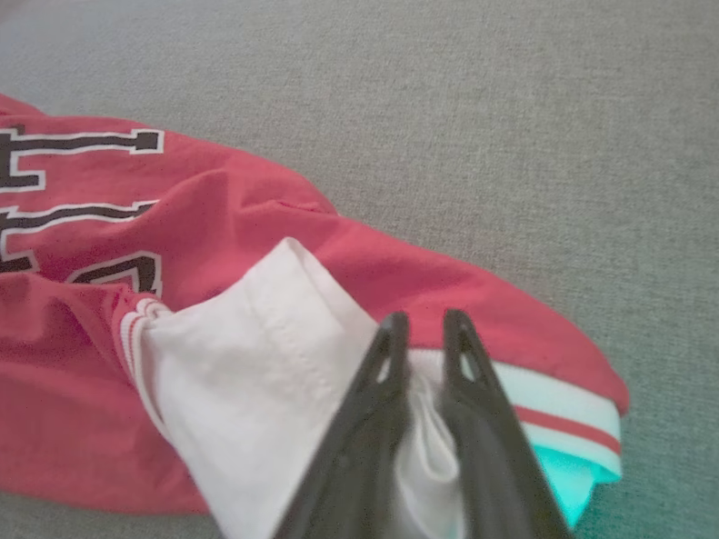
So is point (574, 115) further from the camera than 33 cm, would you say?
No

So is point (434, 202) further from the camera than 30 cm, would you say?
No

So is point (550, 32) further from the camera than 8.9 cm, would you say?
Yes

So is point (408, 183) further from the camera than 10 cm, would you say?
Yes

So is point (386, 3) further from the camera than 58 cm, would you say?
No

